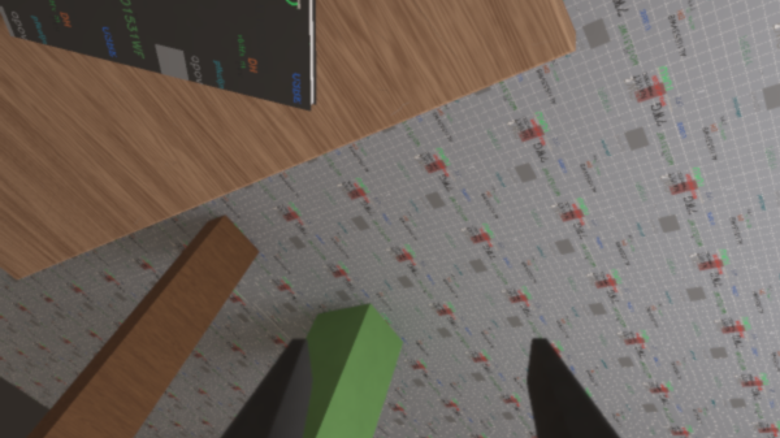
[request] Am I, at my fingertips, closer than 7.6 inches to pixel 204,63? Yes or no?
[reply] No
